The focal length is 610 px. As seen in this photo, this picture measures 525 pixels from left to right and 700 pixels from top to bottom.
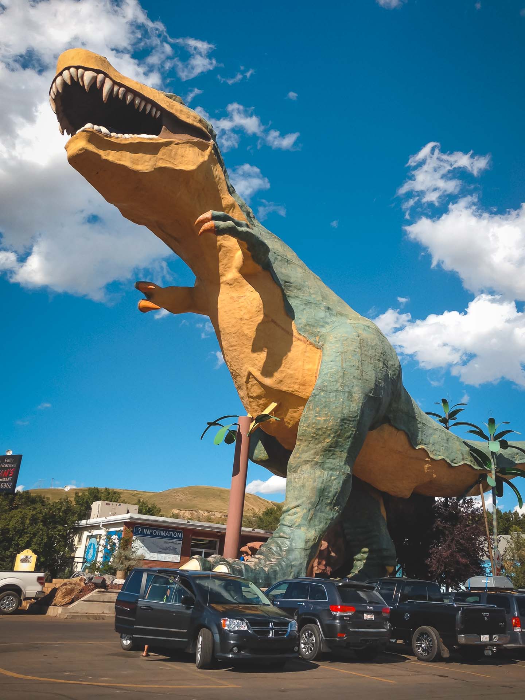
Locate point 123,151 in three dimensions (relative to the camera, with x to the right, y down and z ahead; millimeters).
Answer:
(-2099, -2998, 9242)

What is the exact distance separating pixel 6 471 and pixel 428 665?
29.6 meters

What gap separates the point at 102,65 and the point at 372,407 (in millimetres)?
7043

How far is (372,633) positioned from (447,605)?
136 cm

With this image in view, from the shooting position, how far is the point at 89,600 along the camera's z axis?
505 inches

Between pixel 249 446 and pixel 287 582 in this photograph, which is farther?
pixel 249 446

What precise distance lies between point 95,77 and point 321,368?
5.81m

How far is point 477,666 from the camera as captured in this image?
8.20m

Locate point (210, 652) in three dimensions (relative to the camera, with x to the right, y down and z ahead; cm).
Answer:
(-52, 301, 608)

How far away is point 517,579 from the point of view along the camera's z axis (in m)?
31.2

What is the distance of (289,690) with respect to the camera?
5.36 meters

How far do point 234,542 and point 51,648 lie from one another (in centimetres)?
389

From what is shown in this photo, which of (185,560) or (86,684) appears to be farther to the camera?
(185,560)

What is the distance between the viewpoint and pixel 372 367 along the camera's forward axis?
11.0 metres

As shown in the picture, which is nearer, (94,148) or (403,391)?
(94,148)

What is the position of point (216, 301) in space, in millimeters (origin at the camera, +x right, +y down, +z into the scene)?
(-840, -880, 11125)

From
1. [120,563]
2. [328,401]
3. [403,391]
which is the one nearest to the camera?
[328,401]

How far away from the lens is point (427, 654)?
8.25m

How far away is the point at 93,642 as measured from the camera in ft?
26.4

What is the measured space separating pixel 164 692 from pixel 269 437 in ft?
28.4

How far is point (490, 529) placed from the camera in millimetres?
31531

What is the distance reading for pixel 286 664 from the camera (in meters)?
7.01

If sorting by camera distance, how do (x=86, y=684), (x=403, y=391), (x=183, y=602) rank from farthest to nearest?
(x=403, y=391)
(x=183, y=602)
(x=86, y=684)
